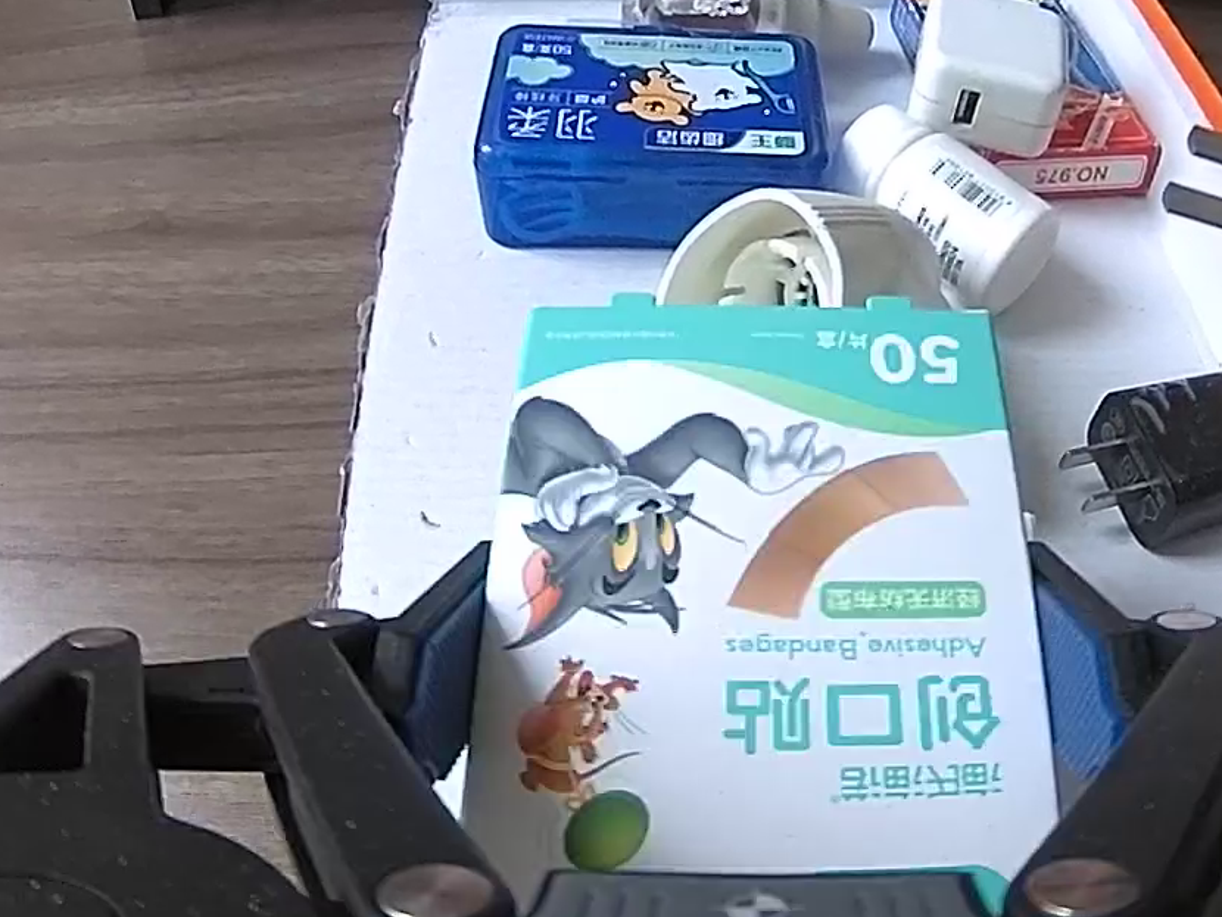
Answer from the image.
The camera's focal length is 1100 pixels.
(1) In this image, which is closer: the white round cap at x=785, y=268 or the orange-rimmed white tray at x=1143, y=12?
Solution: the white round cap
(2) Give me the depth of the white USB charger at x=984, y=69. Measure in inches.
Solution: approx. 11.1 inches
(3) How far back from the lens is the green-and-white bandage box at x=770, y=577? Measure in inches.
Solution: approx. 5.0 inches
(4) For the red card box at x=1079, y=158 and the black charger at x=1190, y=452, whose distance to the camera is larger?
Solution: the red card box
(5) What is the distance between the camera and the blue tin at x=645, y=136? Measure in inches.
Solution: approx. 10.6 inches
